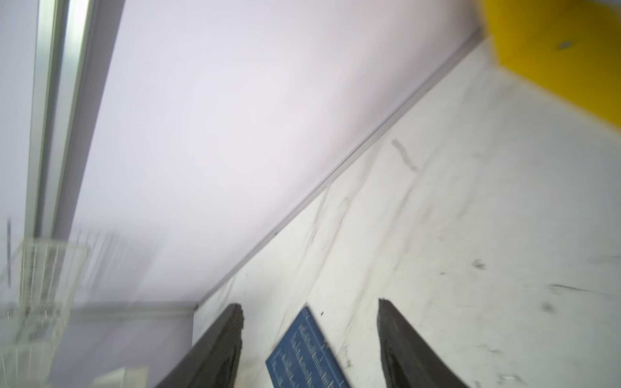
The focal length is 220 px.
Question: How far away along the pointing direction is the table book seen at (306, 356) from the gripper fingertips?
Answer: The table book seen at (306, 356) is 14.0 centimetres ahead.

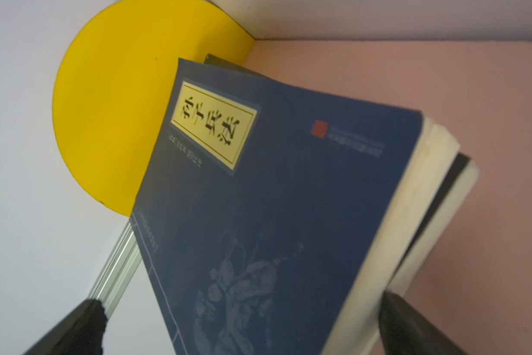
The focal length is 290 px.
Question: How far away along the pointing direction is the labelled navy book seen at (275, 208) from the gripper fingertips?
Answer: The labelled navy book seen at (275, 208) is 2.6 centimetres ahead.

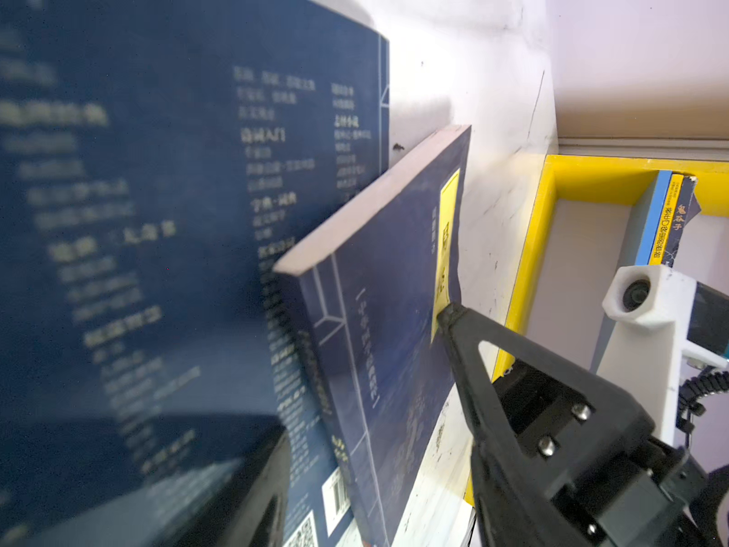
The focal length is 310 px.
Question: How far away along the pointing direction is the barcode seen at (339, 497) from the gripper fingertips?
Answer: The barcode seen at (339, 497) is 1.5 centimetres ahead.

